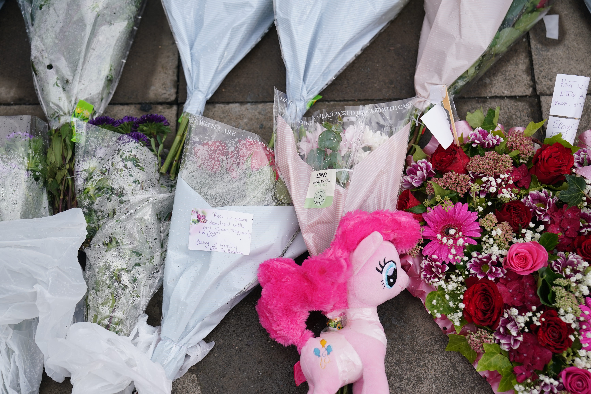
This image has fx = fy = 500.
how far is it the bouquet of flowers seen at [215, 269] to the cellophane-wrapped bouquet seen at [121, 222]
Round it. Answer in a sentence.
The distance from the bouquet of flowers seen at [215, 269] to the cellophane-wrapped bouquet seen at [121, 222] is 19 cm.

Depth to the pink paper wrapping seen at [358, 192], please. Round it. Answer in a sentence.
The z-distance from the camera to the pink paper wrapping seen at [358, 192] is 88 cm.

What's the length of the vector from the pink paper wrapping seen at [358, 192] to the handwritten condolence note seen at [220, 231]? Round it. Answer in a sentence.
The real-world distance between the pink paper wrapping seen at [358, 192] and the handwritten condolence note seen at [220, 231] is approximately 25 cm.

The handwritten condolence note seen at [220, 231]: less than 210 cm from camera? Answer yes or no.
yes

Tell me how far it is between the plush toy's pink mane seen at [324, 274] and the tesco label tag seen at [321, 189]. Round it. Answer in a sentence.
A string stretched from the plush toy's pink mane seen at [324, 274] to the tesco label tag seen at [321, 189] would measure 15 cm.

